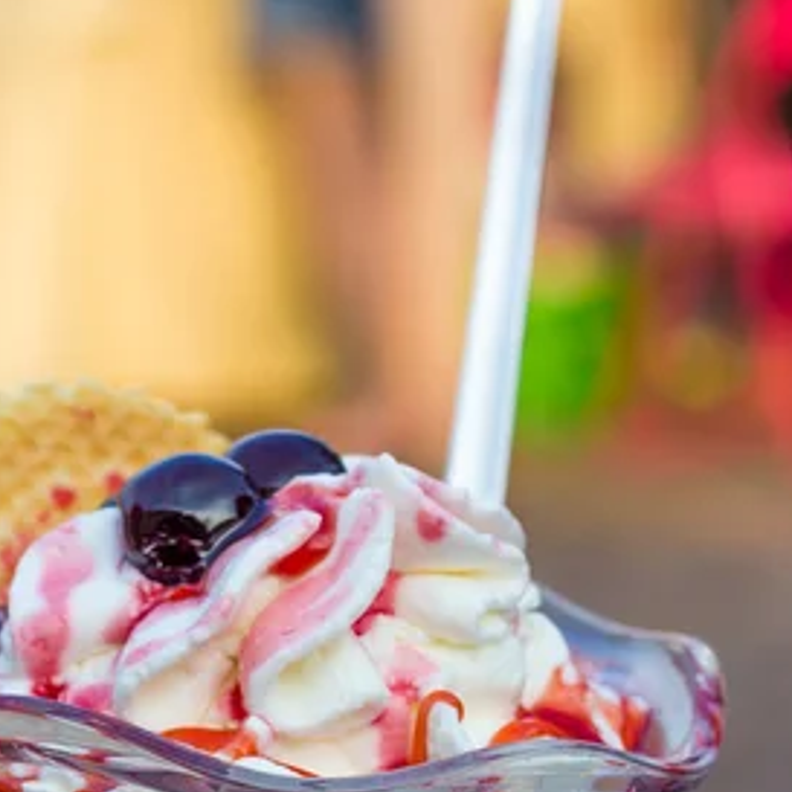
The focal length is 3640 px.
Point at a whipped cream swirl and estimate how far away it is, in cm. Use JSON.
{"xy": [300, 625], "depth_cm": 44.4}
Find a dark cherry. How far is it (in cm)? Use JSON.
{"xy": [187, 514], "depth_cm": 45.0}
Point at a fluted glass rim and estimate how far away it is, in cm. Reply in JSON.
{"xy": [213, 781], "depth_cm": 41.6}
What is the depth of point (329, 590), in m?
0.45
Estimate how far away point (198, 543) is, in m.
0.45
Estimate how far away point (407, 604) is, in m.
0.46
